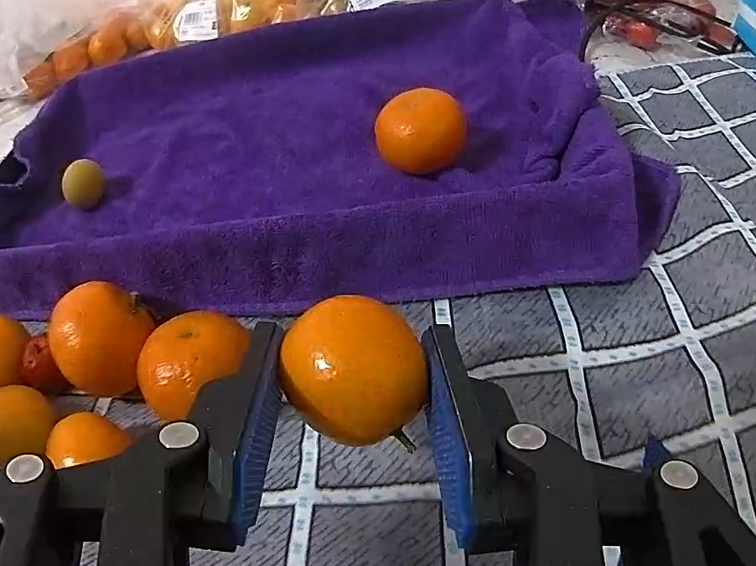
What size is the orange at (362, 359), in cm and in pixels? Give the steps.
True size ≈ 2.9 cm
Endpoints: (305, 417), (403, 319)
Apparent size = √((403 - 305)² + (417 - 319)²) = 139 px
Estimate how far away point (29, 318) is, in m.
0.204
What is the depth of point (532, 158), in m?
0.217
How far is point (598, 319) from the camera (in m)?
0.157
